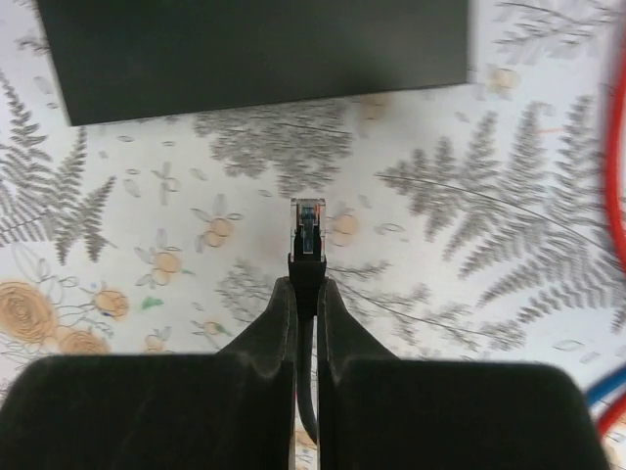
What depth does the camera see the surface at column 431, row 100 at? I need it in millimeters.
It's 162 millimeters away.
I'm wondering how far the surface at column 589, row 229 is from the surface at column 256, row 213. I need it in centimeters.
About 15.3 centimeters apart.
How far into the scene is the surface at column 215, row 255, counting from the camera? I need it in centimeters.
Estimated at 19.5 centimeters.
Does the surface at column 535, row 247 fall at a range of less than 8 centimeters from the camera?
No.
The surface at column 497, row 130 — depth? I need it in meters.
Roughly 0.163 meters from the viewpoint.
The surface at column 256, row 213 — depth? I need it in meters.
Somewhere near 0.186 meters.
